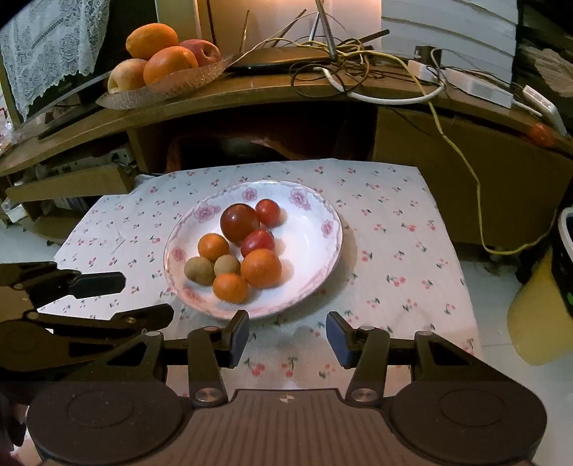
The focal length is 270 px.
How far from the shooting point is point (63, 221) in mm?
613

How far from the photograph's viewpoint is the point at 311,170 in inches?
14.46

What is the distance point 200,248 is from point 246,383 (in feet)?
0.449

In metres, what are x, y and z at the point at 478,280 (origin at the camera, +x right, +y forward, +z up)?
(0.476, 0.540, -0.071)

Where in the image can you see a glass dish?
(168, 82)

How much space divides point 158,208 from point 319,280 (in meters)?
0.281

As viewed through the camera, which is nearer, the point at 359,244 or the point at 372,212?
the point at 359,244

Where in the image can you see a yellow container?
(537, 315)

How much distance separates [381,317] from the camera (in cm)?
22.0

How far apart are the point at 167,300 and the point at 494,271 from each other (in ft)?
2.403

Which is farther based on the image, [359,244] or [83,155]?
[83,155]

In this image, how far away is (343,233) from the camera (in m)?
0.290

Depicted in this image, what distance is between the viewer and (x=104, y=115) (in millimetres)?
379

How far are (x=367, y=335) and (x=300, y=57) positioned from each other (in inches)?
18.30

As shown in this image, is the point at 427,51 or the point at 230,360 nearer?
the point at 230,360

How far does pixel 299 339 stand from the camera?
217 mm

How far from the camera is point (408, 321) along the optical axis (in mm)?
213

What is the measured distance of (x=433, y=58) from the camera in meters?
0.319

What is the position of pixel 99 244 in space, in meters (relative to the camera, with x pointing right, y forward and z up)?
(-0.283, 0.322, 0.011)
